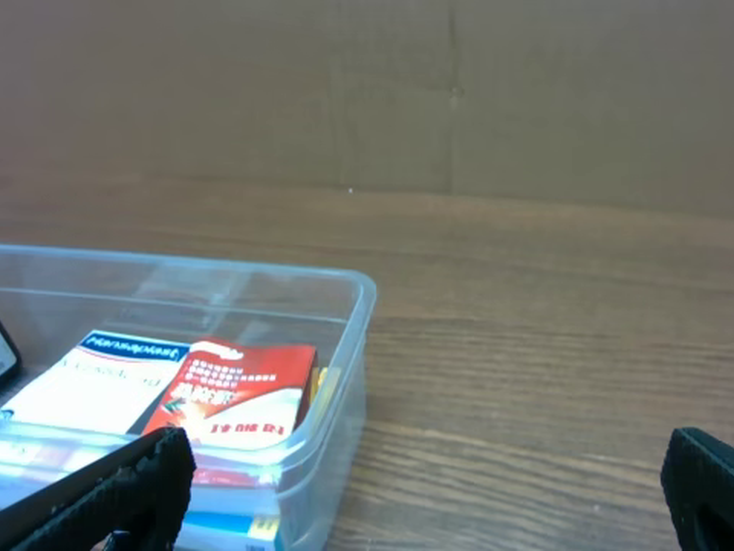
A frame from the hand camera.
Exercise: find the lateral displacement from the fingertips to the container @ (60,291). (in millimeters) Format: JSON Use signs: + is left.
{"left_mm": 241}

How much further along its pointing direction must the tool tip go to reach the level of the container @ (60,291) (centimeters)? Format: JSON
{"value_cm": 21.8}

